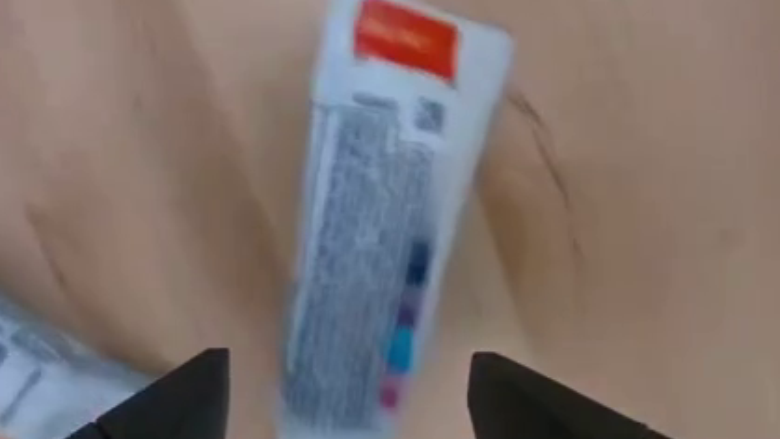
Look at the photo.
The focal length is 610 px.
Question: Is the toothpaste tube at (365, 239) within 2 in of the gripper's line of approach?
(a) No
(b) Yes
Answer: b

